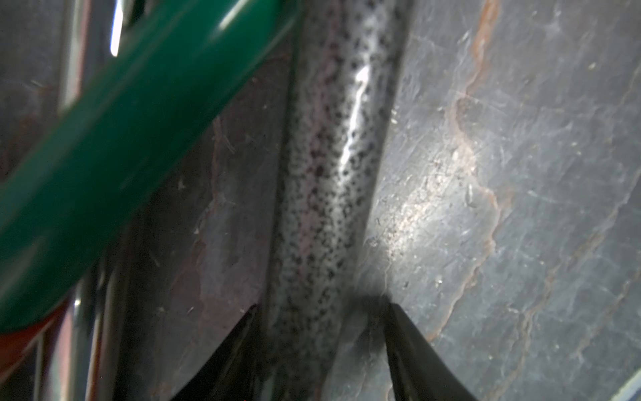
Operator: Could you estimate how far the worktop located at x=520, y=174 is from the camera? A rough figure will do.
Robot: About 9 cm.
Operator: camera to the point at x=192, y=343 distance pls
A rough figure will do.
Robot: I'd say 10 cm.
Operator: what is distance of the point at x=112, y=13 to the camera
A rough figure will do.
Robot: It's 6 cm away.
Operator: what is distance of the point at x=415, y=297 to the camera
A rough figure will do.
Robot: Roughly 10 cm.
Operator: Is it more than 16 cm from the camera to the point at x=565, y=140? Answer yes or no.
Robot: No
Operator: What's the range from the camera to the point at x=406, y=274? A rough figure will do.
Robot: Estimated at 10 cm.
Operator: How far into the scene is the point at x=181, y=315, counting from the camera? A rough figure will do.
Robot: That's 10 cm.
Operator: Can you tell how far the point at x=182, y=345 is from the camera? A rough figure will do.
Robot: Roughly 10 cm.
